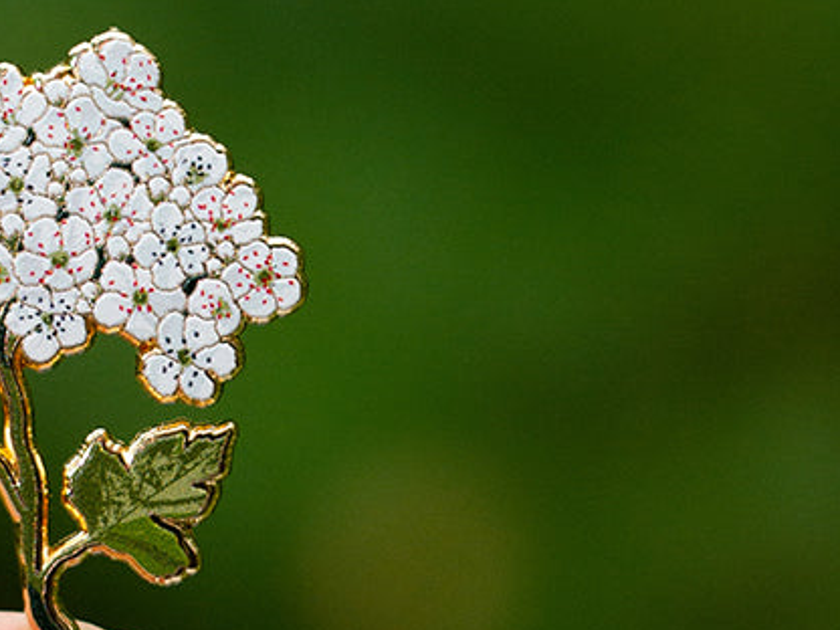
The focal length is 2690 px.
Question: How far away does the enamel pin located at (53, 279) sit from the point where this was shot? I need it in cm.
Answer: About 19.0 cm.

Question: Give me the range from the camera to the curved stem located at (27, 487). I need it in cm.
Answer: Close to 19.5 cm.

